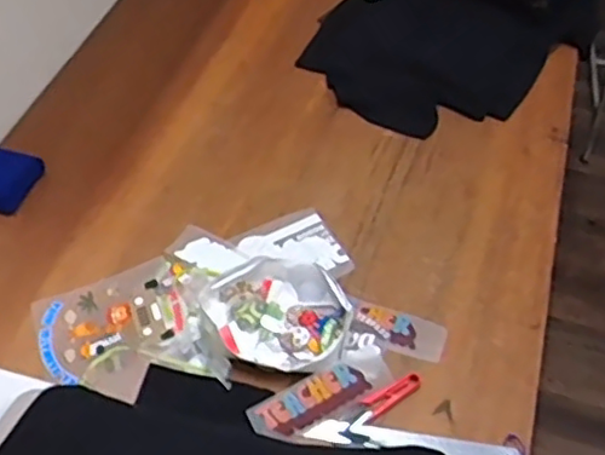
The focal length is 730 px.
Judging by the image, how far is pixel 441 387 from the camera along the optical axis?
936mm

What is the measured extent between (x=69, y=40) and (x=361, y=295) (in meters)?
0.758

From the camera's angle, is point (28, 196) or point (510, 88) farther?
point (510, 88)

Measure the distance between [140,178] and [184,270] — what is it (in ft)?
0.722

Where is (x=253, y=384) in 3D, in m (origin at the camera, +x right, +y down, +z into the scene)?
(-0.062, 0.199, 0.921)

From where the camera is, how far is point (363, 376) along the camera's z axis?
3.054 ft

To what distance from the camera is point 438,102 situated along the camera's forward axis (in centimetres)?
127.1

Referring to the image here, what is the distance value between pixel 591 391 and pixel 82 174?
1.346 m

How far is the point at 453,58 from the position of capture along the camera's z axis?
1.313 metres

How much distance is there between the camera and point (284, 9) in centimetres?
148.7

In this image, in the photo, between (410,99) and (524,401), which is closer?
(524,401)

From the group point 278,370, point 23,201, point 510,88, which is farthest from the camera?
point 510,88

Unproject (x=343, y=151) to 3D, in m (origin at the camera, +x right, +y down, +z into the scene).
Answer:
(0.067, -0.125, 1.210)

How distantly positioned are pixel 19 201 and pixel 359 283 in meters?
0.540

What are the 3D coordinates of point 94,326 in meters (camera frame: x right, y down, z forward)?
(-0.283, 0.135, 0.997)

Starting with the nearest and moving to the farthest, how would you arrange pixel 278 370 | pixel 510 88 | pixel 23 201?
1. pixel 278 370
2. pixel 23 201
3. pixel 510 88

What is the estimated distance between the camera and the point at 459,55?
130.3 cm

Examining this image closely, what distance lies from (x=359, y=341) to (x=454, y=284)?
0.169 meters

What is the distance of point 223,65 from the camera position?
137.9 cm

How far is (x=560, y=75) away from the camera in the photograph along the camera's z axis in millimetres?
1314

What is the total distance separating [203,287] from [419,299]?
305 millimetres

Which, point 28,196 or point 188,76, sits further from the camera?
point 188,76

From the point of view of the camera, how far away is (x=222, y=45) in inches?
56.01
